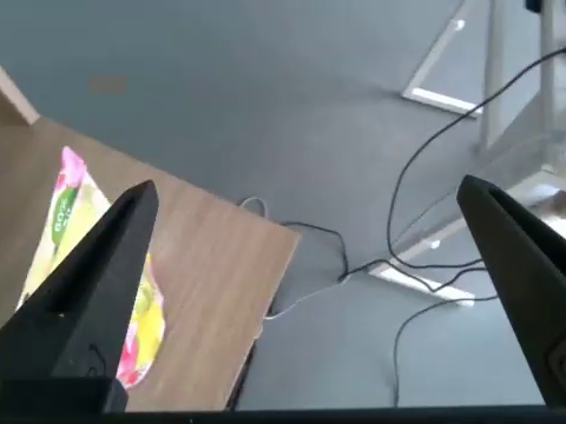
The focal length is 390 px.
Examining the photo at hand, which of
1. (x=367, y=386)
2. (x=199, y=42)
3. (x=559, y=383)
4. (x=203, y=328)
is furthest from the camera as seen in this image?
(x=199, y=42)

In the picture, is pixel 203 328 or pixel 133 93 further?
pixel 133 93

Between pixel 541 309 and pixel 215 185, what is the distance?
1190 mm

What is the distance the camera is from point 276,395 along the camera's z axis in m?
1.022

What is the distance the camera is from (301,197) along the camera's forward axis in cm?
127.3

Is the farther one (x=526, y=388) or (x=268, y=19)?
(x=268, y=19)

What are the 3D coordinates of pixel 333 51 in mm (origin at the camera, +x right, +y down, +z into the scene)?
(198, -640, 1522)

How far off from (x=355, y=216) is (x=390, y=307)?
31.5 cm

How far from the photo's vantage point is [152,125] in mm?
1273

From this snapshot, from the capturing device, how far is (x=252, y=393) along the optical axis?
1014 millimetres

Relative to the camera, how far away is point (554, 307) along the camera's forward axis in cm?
7.7

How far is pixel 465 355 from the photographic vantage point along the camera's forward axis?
116.6 cm

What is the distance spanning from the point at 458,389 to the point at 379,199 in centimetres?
62.7

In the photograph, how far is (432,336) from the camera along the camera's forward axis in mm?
1164

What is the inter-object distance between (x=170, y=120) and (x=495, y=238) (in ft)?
4.284

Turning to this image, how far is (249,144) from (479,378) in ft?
3.371

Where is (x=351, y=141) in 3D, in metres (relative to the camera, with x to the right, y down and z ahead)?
(0.248, -0.254, 1.391)

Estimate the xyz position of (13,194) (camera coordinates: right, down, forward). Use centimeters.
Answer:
(-28.7, -1.8, 39.8)

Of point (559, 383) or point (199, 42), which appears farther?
point (199, 42)

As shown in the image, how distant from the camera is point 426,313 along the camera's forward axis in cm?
118.5

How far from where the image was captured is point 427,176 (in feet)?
4.547

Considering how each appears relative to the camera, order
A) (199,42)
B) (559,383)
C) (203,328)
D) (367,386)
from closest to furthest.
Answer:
(559,383)
(203,328)
(367,386)
(199,42)

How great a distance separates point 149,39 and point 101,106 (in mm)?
327
